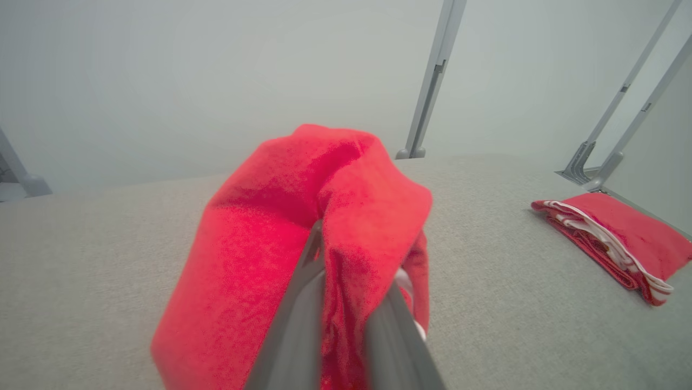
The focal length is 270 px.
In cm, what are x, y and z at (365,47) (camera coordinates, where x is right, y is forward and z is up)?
(4.8, 63.8, 38.7)

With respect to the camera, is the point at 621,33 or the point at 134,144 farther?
the point at 621,33

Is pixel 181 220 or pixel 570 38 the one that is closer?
pixel 181 220

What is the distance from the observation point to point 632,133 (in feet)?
3.386

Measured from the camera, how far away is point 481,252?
31.0 cm

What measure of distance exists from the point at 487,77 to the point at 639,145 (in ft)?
2.612

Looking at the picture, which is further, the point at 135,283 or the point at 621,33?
the point at 621,33

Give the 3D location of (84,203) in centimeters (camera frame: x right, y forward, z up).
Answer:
(-32.3, 31.6, 0.4)

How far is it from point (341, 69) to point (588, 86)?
1.023 meters

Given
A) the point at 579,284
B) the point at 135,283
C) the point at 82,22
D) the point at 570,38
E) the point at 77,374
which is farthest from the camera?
the point at 570,38

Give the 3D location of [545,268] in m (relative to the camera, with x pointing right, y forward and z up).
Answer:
(0.232, 0.302, -0.072)

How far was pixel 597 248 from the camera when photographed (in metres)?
0.332

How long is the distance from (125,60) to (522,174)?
810mm

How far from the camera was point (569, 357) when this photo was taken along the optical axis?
8.94 inches

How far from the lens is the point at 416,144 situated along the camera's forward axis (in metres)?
0.884

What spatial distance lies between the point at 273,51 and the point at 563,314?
669 mm

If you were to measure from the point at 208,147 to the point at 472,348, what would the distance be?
0.677 metres

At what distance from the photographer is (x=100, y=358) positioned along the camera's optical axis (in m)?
0.182

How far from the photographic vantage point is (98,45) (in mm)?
469

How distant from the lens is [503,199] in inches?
16.39

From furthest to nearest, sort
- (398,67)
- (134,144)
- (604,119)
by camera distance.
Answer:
(604,119) > (398,67) > (134,144)

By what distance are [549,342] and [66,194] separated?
57.7 centimetres

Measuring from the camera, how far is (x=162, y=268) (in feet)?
0.809
